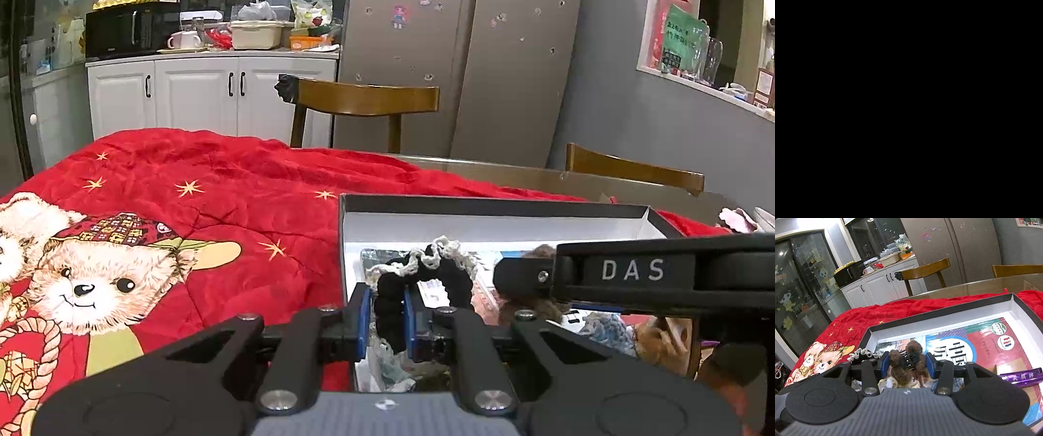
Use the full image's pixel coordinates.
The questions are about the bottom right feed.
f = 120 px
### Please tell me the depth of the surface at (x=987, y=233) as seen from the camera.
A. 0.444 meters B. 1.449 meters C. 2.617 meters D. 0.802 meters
D.

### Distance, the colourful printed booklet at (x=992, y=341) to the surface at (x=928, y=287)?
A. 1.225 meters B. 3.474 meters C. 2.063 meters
A.

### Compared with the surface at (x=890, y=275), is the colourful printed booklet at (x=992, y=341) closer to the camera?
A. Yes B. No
A.

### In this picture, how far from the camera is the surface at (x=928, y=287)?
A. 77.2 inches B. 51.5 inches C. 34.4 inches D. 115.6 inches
B.

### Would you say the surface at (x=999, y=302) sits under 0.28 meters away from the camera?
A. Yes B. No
A.

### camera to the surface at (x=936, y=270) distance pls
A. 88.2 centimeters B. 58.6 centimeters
A.

